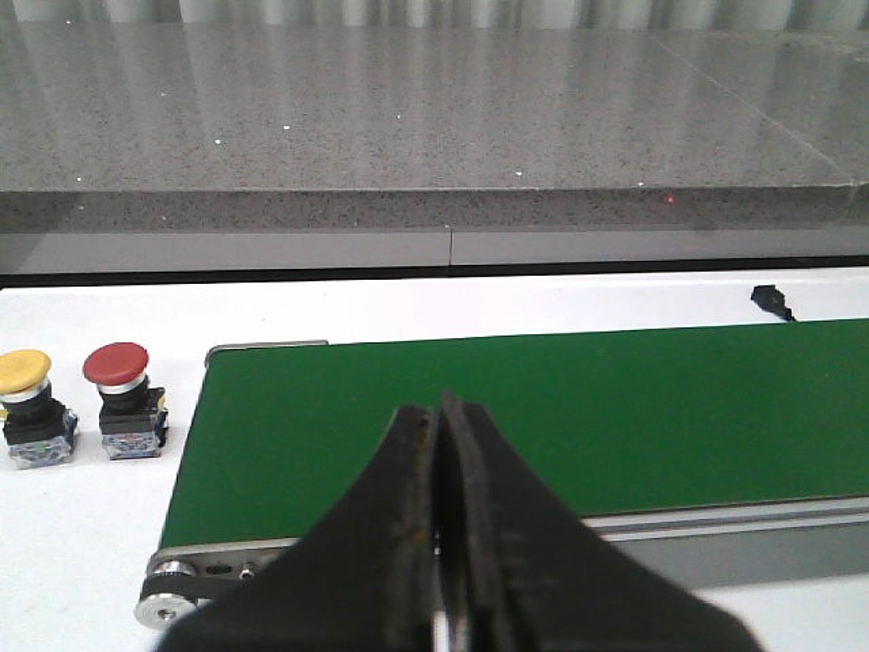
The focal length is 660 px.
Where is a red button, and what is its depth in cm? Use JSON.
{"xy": [118, 363], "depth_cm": 42.2}
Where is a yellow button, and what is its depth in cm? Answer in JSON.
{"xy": [25, 367], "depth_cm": 41.6}
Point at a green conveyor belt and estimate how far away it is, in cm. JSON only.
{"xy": [676, 417], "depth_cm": 39.9}
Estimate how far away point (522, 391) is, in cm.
41.5
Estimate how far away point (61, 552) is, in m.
0.393
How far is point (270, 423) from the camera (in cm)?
38.9
